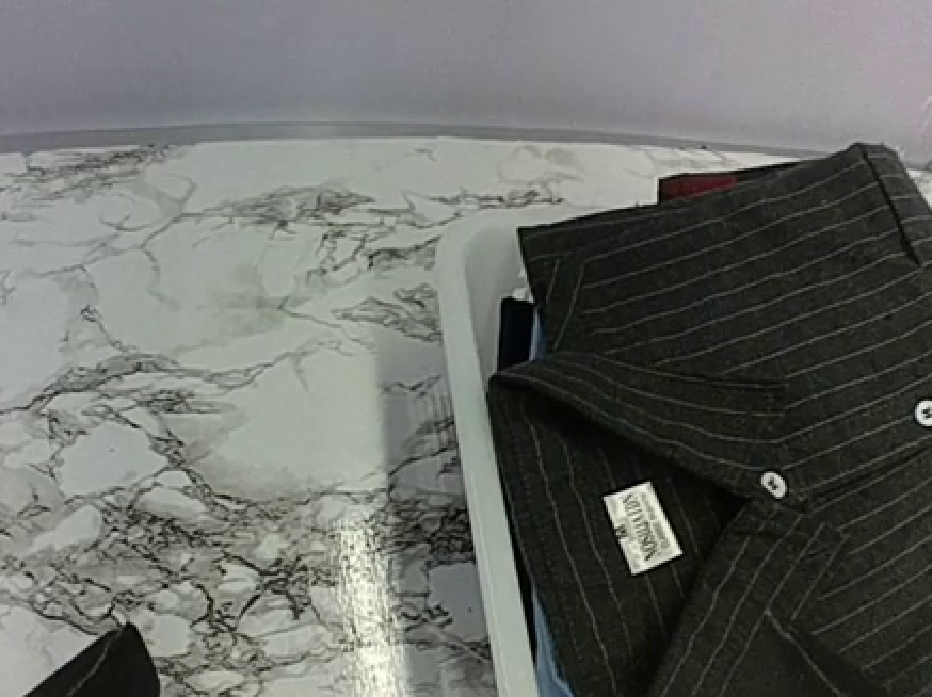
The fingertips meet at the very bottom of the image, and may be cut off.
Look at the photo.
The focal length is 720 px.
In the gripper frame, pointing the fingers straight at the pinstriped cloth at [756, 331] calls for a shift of 131 mm right and 43 mm down.
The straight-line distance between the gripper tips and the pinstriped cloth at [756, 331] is 239 mm.
